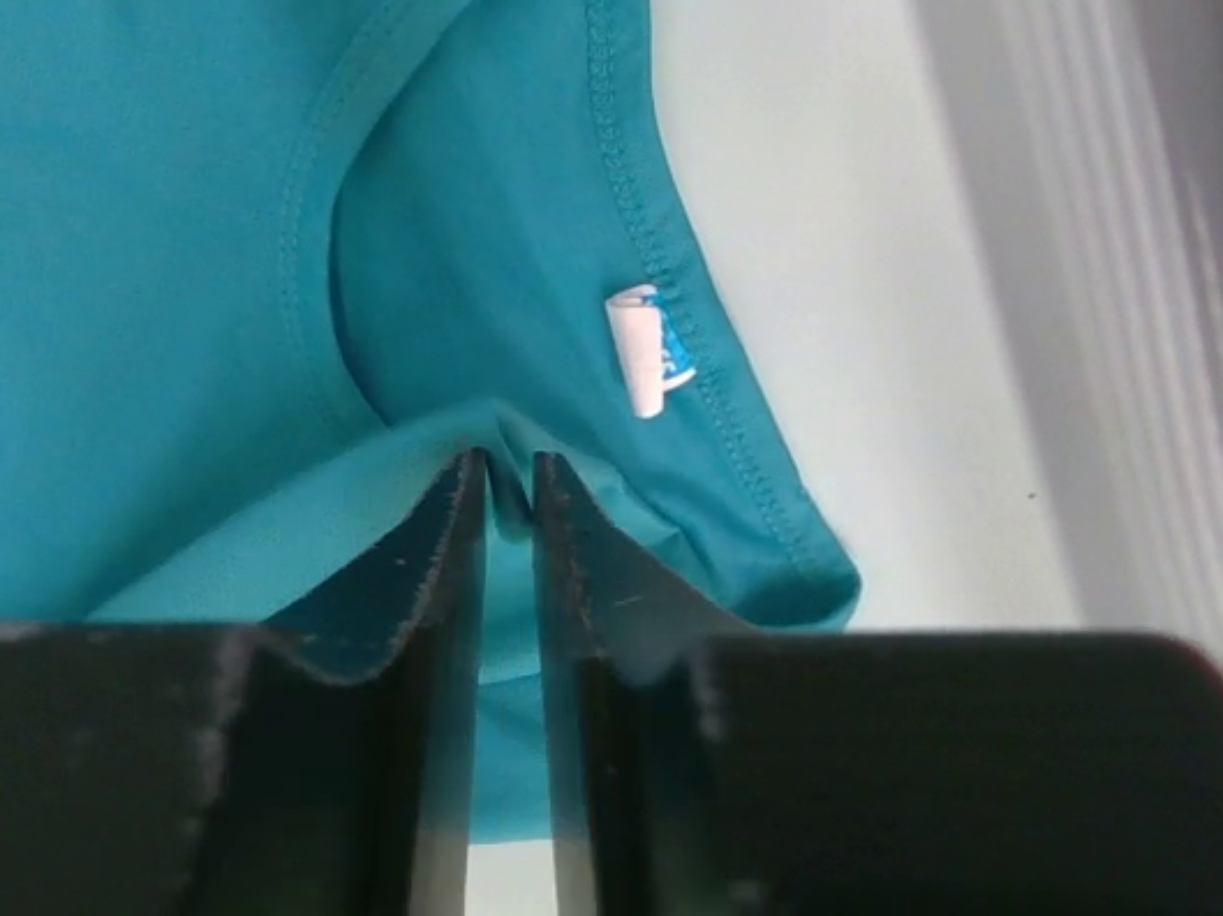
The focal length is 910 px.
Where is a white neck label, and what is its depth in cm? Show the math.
Pixel: (636, 350)
Edges: (636, 288), (666, 395)
Span in the image = sqrt((666 - 636)**2 + (395 - 288)**2) = 111 px
Actual span ~ 2.6 cm
Depth = focal length * actual span / span in the image = 910 * 2.6 / 111 = 21.3 cm
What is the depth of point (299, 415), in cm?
21.9
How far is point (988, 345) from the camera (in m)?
0.211
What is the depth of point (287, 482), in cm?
22.1
